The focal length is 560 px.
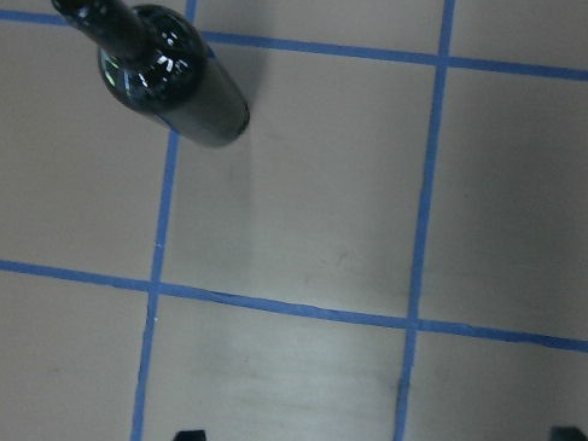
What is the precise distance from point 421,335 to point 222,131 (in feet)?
0.83

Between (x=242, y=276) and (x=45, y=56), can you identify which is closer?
(x=242, y=276)

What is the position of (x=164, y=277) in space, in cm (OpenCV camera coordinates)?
(-12.1, 5.4, 53.3)

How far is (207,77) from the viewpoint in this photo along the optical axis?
38.9 cm

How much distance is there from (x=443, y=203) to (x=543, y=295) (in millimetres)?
121

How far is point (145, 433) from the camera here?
1.734 ft

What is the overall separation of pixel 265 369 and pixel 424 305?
0.519 feet

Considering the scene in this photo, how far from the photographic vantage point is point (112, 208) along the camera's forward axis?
54.4cm

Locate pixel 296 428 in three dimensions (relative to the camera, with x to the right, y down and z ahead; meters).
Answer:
(0.002, 0.191, 0.509)

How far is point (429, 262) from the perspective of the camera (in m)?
0.50

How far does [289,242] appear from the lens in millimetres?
519

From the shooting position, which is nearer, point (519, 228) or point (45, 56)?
point (519, 228)

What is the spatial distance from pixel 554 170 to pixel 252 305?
300 millimetres

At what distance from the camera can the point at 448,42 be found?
19.95 inches

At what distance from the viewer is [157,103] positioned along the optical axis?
377 mm

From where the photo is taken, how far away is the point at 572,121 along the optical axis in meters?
0.49

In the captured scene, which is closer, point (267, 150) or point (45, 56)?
point (267, 150)

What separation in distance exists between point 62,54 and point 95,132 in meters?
0.08

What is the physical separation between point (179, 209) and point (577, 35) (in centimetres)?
39.7

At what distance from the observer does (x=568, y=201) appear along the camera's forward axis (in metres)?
0.48

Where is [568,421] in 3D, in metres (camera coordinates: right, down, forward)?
(0.244, 0.178, 0.476)
